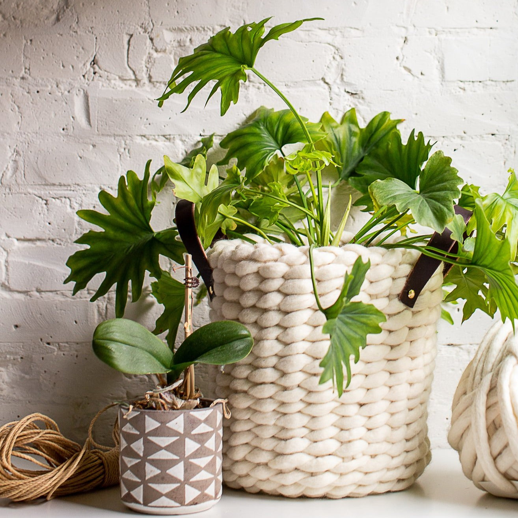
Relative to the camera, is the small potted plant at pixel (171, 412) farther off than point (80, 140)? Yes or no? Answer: no
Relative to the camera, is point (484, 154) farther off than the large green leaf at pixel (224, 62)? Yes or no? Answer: yes
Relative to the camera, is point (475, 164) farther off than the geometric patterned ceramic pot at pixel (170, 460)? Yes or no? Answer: yes
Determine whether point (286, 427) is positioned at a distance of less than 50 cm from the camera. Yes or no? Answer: no
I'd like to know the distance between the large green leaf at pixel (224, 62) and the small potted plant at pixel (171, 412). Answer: My estimate is 43.5 cm.
